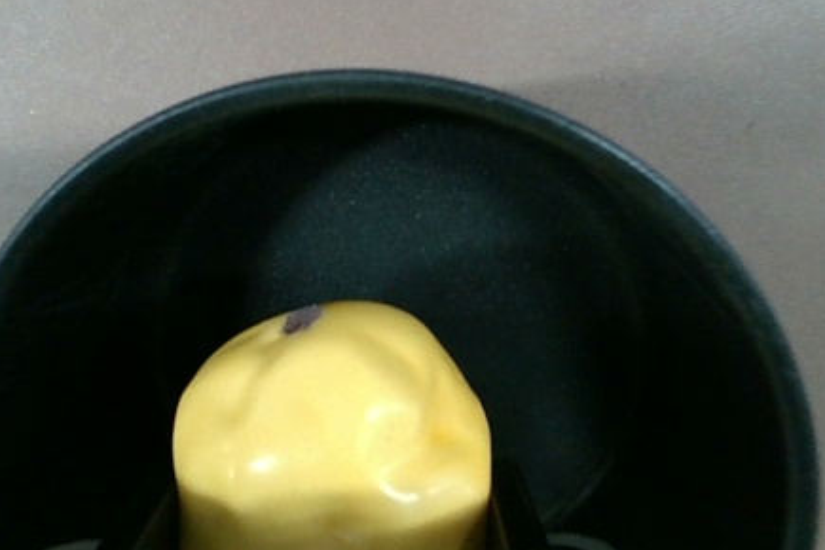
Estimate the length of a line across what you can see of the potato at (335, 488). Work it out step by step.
Real size ≈ 5.7 cm
Edge pixels: (179, 488), (488, 488)
Size in pixels = 488 - 179 = 309 px
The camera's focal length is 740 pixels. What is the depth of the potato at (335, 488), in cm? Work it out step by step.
Distance from the camera = focal length × real size / size in pixels = 740 × 5.7 / 309 = 13.7 cm
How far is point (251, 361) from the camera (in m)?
0.14
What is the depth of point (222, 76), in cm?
21.1
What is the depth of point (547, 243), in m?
0.21
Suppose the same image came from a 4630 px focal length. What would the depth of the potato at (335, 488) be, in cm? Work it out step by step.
Distance from the camera = focal length × real size / size in pixels = 4630 × 5.7 / 309 = 85.4 cm
